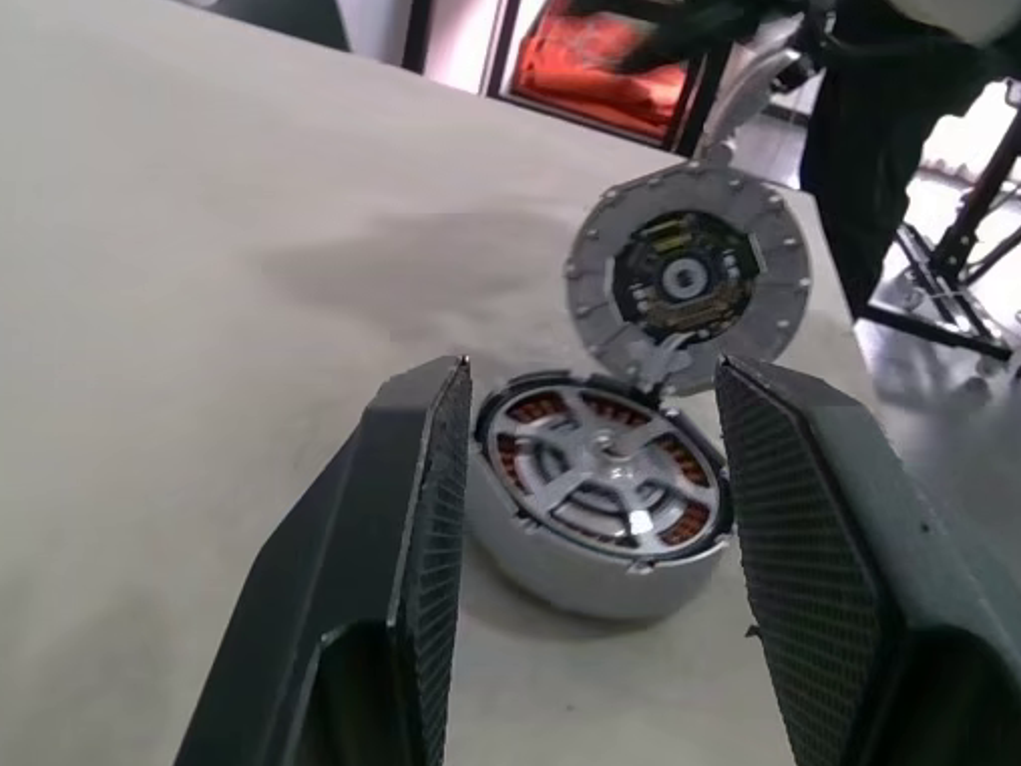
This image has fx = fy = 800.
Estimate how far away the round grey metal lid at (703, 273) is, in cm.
26.9
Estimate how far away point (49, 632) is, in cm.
19.5
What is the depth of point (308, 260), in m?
0.384
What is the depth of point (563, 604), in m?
0.230
